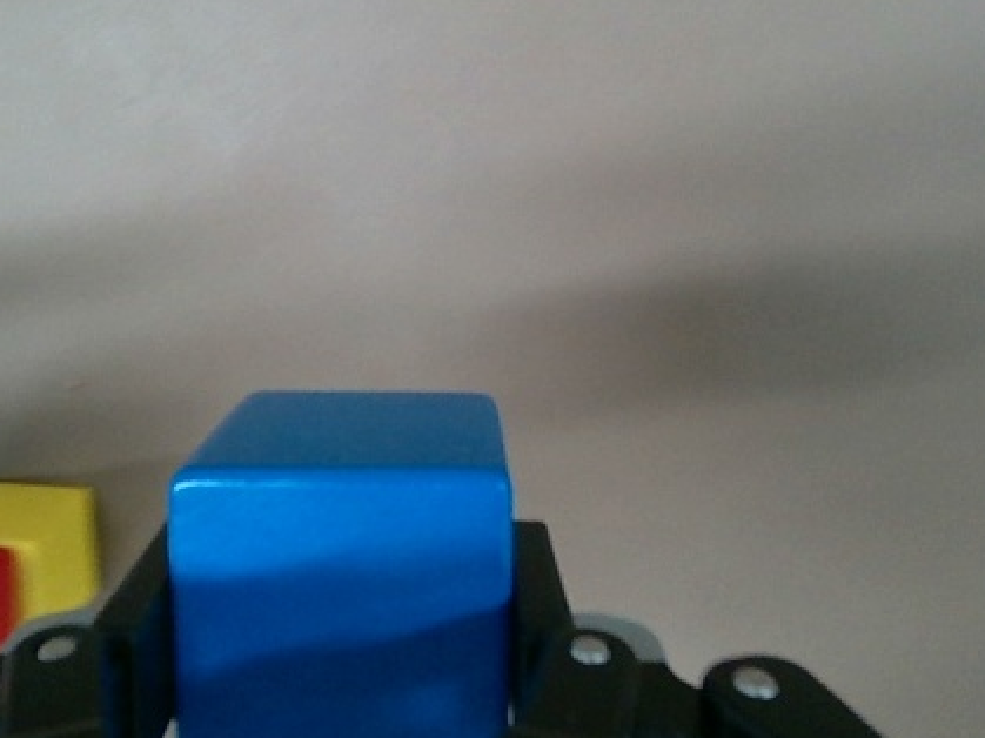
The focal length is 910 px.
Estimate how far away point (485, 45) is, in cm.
33.5
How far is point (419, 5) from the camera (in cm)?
33.5
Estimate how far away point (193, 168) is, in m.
0.356
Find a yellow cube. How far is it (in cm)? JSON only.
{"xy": [41, 520], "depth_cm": 35.1}
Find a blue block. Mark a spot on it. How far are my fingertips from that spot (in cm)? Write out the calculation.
Where the fingertips would meet: pixel (359, 572), depth ~ 16.4 cm
Blue block: pixel (337, 520), depth ~ 12.7 cm
Ahead = object depth - fingertip depth = 12.7 - 16.4 = -3.7 cm
Right of the fingertips ~ -0.1 cm
Down from the fingertips ~ -2.1 cm
Distance = sqrt(ahead**2 + right**2 + down**2) = sqrt((-3.7)**2 + (-0.1)**2 + (-2.1)**2) = 4.3 cm
